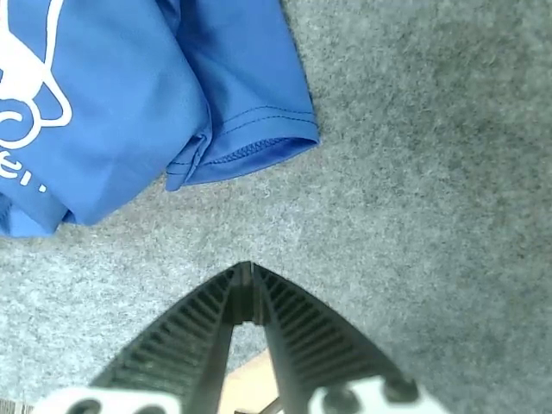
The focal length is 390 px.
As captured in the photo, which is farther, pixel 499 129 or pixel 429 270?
pixel 429 270

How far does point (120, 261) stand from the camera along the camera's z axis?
0.24 meters

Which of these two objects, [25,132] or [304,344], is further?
[25,132]

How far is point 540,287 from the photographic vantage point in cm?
23.0

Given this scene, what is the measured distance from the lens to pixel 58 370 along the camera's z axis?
0.26 metres

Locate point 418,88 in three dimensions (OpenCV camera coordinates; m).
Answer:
(0.076, -0.063, 0.205)

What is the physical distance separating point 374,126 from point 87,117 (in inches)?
5.58

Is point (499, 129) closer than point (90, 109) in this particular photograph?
No

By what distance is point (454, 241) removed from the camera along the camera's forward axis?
0.739 feet

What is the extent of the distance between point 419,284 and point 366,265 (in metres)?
0.03

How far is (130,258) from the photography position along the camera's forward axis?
0.773 feet

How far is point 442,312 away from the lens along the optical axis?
0.23 metres

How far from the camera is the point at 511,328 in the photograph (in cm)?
23.7

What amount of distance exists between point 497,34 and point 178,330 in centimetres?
20.7

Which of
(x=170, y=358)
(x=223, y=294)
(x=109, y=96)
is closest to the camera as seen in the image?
(x=170, y=358)

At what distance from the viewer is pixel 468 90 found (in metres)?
0.20

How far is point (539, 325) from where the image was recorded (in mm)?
236

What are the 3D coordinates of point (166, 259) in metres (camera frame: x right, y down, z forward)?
(-0.065, 0.031, 0.234)

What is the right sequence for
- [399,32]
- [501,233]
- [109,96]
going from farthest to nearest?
1. [501,233]
2. [399,32]
3. [109,96]

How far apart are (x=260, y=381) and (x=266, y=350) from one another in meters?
0.02

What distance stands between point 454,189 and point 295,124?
0.322 feet

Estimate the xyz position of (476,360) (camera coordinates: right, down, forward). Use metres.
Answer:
(0.125, 0.094, 0.242)

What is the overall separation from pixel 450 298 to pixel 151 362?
201 millimetres
